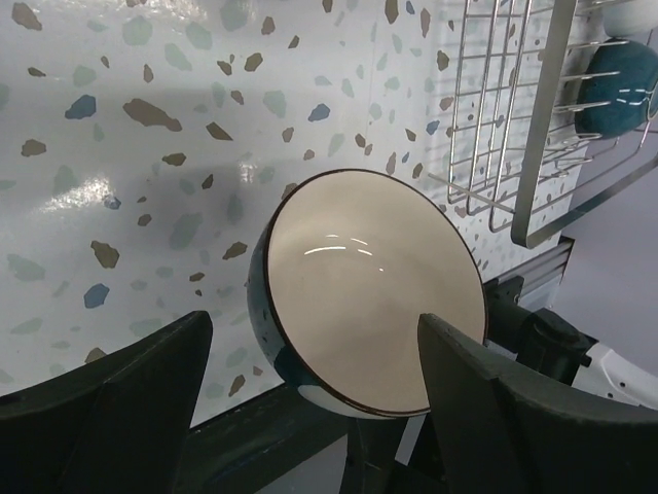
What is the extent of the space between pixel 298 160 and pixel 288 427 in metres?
0.253

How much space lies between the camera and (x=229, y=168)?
256 mm

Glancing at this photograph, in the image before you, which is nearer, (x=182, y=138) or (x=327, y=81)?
(x=182, y=138)

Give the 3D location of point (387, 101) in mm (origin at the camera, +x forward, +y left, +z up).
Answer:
(323, -42, 120)

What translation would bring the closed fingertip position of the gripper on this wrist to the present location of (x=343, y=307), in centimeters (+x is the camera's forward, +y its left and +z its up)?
(4.4, -1.2, -0.3)

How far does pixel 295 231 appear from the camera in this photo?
0.625 feet

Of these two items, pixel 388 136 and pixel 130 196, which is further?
pixel 388 136

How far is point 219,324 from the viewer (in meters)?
0.295

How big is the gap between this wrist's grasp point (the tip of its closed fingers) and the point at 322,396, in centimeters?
3.2

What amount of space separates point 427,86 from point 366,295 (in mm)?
230

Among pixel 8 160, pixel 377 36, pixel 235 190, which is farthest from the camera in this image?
pixel 377 36

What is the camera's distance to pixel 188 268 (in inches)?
10.31

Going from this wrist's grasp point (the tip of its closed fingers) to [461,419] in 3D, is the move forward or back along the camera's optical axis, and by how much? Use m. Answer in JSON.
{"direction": "back", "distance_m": 0.052}

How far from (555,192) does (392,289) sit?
0.536m

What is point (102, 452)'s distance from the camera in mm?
76

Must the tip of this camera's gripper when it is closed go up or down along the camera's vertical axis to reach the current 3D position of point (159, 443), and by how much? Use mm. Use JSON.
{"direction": "down", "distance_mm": 25}

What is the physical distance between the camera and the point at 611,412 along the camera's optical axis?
0.055 metres

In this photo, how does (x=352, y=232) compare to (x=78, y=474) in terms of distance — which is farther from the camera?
(x=352, y=232)

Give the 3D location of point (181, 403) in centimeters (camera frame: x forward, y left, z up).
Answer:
(11.5, 4.5, -4.4)

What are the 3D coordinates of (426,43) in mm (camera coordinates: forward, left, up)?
(328, -75, 170)

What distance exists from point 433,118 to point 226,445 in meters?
0.340

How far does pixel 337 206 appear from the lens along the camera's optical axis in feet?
0.661

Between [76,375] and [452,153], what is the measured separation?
360 mm

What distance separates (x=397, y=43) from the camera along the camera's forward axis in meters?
0.308

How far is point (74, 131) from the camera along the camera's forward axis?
7.68 inches

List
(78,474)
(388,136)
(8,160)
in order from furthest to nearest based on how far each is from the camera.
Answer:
(388,136)
(8,160)
(78,474)

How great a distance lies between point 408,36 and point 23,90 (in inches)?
10.16
